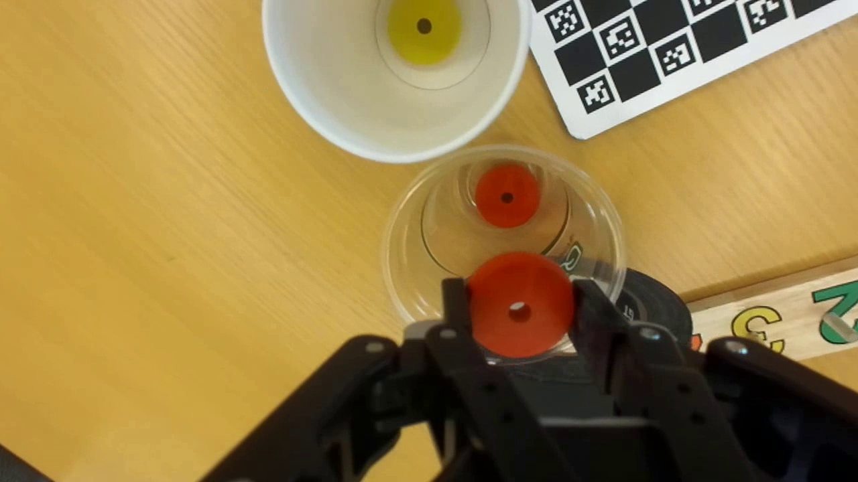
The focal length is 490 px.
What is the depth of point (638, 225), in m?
0.290
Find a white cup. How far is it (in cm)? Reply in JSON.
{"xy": [397, 89], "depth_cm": 26.1}
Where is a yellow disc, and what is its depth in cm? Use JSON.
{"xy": [424, 21], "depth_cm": 25.0}
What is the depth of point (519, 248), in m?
0.302
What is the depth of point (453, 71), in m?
0.260
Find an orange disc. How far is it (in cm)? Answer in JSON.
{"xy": [519, 285], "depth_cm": 16.3}
